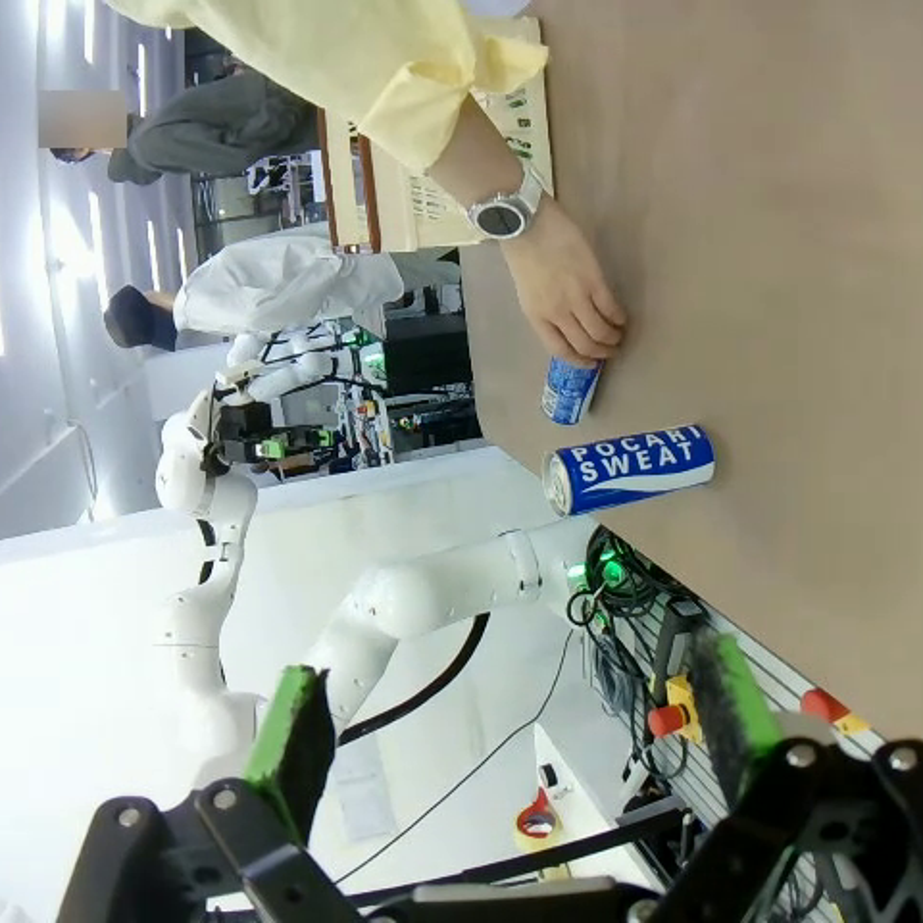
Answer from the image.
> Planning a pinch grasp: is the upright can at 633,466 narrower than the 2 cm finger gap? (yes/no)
no
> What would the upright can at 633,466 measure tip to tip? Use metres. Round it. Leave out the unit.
0.14
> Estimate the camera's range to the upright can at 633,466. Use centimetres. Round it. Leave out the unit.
51
